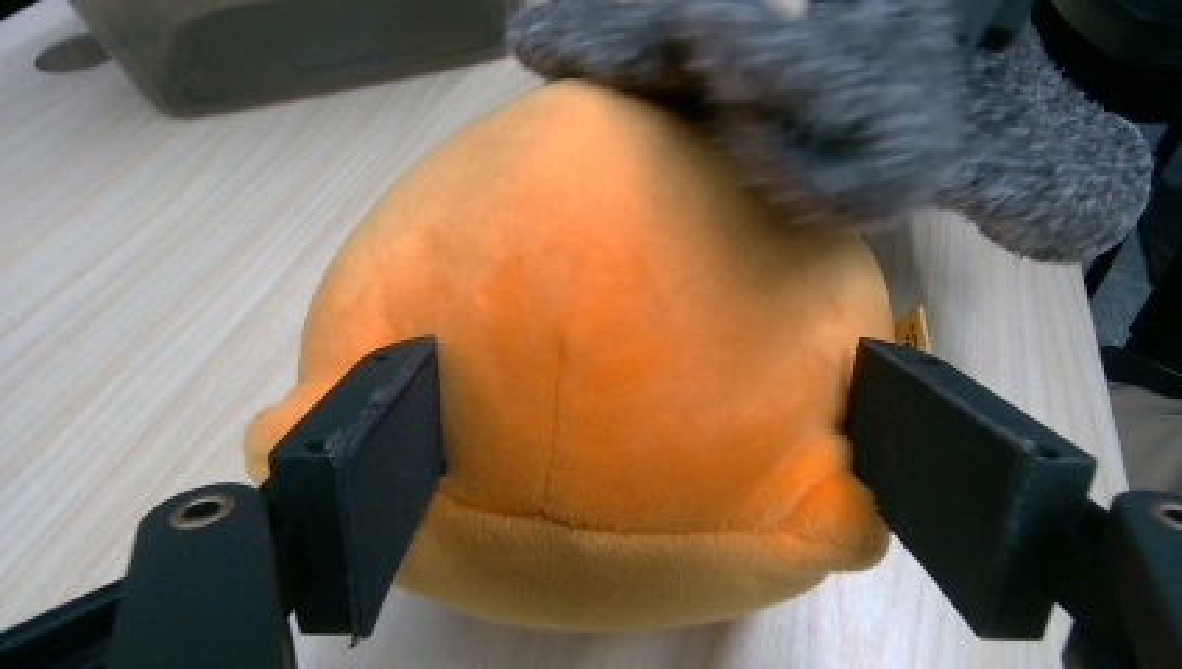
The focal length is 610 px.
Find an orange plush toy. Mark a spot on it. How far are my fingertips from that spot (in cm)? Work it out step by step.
Where the fingertips would meet: pixel (642, 375), depth ~ 11.4 cm
Orange plush toy: pixel (586, 363), depth ~ 8.4 cm
Forward = object depth - fingertip depth = 8.4 - 11.4 = -3.0 cm
Right of the fingertips ~ -1.0 cm
Down from the fingertips ~ -0.3 cm
Distance = sqrt(forward**2 + right**2 + down**2) = sqrt((-3.0)**2 + (-1.0)**2 + (-0.3)**2) = 3.2 cm
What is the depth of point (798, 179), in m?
0.097
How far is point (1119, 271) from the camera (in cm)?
105.6
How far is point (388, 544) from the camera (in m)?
0.073
